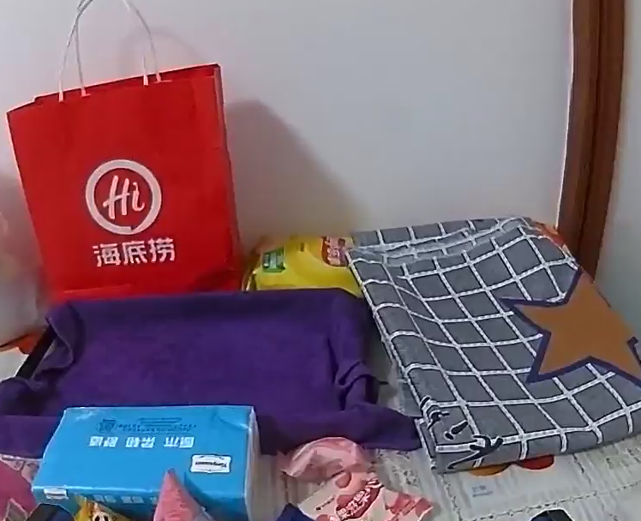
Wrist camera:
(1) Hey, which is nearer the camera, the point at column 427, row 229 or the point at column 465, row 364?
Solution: point at column 465, row 364
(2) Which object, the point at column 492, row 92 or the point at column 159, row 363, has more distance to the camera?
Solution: point at column 492, row 92
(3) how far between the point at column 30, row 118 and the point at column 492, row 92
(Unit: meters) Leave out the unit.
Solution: 0.553
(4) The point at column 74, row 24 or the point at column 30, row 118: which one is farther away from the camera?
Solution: point at column 74, row 24
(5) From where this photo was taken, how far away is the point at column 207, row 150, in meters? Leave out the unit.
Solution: 0.514
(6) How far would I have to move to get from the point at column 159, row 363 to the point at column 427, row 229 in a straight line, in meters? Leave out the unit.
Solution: 0.352
